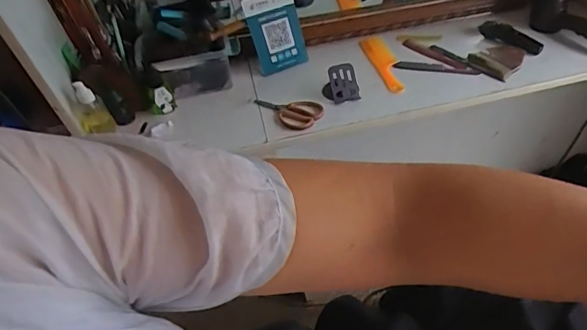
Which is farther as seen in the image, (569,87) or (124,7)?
(124,7)

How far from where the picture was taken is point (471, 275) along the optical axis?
241 millimetres

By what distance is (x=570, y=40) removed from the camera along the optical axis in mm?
1036

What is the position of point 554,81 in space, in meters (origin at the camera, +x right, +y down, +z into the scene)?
(0.614, -0.200, 1.001)

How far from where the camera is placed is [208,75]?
3.558 ft

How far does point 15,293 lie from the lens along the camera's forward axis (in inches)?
6.83

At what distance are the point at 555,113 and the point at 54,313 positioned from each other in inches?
45.83

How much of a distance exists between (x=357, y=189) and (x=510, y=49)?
1021mm

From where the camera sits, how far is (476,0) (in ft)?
3.808

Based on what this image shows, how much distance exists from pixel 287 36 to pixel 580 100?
72.3 centimetres

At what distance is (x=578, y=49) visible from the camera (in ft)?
3.329

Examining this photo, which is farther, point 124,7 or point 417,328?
point 124,7

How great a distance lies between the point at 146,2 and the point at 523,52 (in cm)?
92.4

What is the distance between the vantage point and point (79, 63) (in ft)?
3.418

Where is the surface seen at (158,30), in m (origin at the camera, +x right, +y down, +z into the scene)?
(-0.268, -0.278, 1.071)

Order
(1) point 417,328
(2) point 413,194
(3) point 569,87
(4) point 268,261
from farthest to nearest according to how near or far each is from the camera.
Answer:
1. (3) point 569,87
2. (1) point 417,328
3. (2) point 413,194
4. (4) point 268,261

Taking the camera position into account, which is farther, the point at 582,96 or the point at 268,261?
the point at 582,96

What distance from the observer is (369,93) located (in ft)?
3.365

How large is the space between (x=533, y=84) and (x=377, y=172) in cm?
94.3

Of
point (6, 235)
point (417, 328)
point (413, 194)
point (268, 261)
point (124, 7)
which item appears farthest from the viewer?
point (124, 7)

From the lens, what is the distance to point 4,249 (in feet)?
0.566

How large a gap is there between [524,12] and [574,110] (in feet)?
0.935

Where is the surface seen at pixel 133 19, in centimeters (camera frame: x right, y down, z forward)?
(-34.2, -32.1, 116.1)
